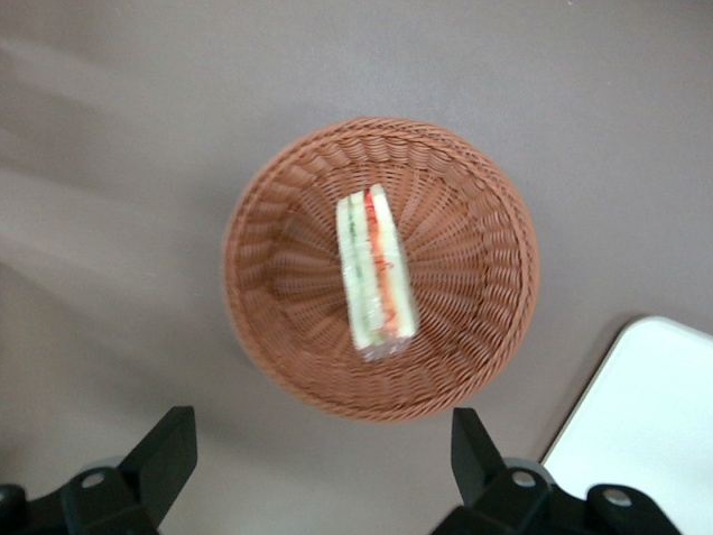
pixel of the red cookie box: Red cookie box not visible.
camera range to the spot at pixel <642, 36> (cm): 39
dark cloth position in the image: No dark cloth in this image.
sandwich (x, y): <377, 274>
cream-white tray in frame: Yes.
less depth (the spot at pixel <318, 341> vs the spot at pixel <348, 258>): spot at pixel <348, 258>
